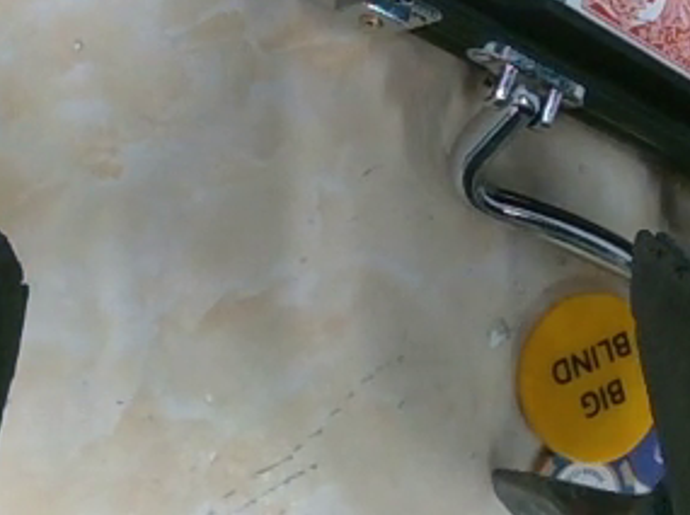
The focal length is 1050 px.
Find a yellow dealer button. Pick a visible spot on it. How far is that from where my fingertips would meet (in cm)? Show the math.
Where the fingertips would meet: pixel (324, 259), depth ≈ 14.9 cm
Yellow dealer button: pixel (582, 390), depth ≈ 30.1 cm
Ahead = object depth − fingertip depth = 30.1 − 14.9 = 15.2 cm
Right of the fingertips ≈ 7.4 cm
Down from the fingertips ≈ 5.8 cm
Straight-line distance = √(ahead² + right² + down²) = √(15.2² + 7.4² + 5.8²) = 17.9 cm
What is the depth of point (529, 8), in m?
0.25
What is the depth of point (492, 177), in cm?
29.4
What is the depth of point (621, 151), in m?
0.32
